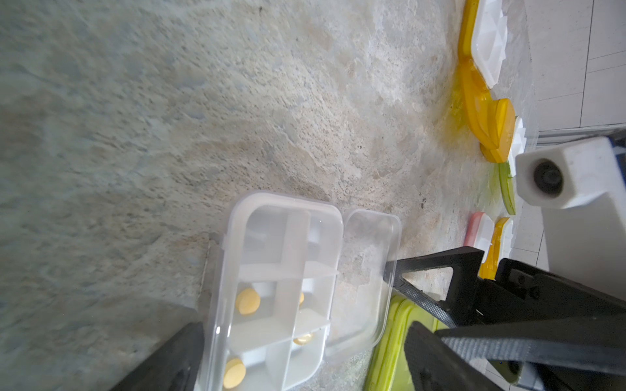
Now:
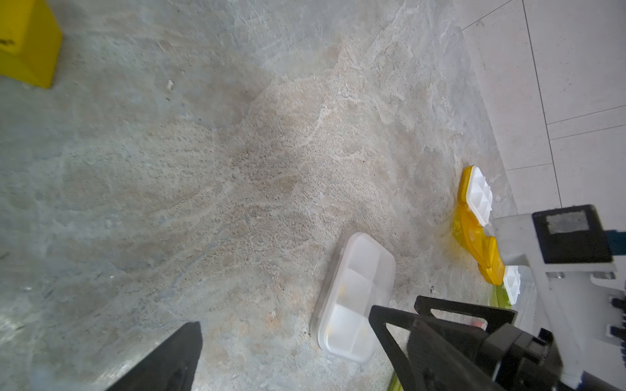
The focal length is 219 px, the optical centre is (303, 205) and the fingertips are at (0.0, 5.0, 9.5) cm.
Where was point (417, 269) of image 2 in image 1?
[401, 186]
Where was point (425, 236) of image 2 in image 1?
[411, 132]
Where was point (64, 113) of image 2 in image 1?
out of view
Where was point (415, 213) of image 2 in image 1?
[393, 99]
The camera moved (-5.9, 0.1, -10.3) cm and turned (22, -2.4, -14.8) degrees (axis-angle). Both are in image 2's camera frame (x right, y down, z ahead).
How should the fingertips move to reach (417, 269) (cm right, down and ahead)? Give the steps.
Match in image 1: (401, 186)
Lens distortion: small, but non-square pixels can throw off triangulation
Depth by eye ≈ 26.9 cm
Right of the camera ≈ 14.0 cm
Down from the camera ≈ 7.4 cm
From the fingertips = (right, down, depth) − fingertips = (14.0, 7.4, 26.9) − (0.0, 5.0, 9.5) = (14.0, 2.4, 17.4) cm
Is that point where the fingertips would close? no
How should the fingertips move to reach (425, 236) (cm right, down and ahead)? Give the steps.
Match in image 1: (411, 132)
Lens distortion: small, but non-square pixels can throw off triangulation
Depth by eye ≈ 28.3 cm
Right of the camera ≈ 15.8 cm
Down from the camera ≈ 3.8 cm
From the fingertips = (right, down, depth) − fingertips = (15.8, 3.8, 28.3) − (0.0, 5.0, 9.5) = (15.8, -1.2, 18.8) cm
Is that point where the fingertips would close? no
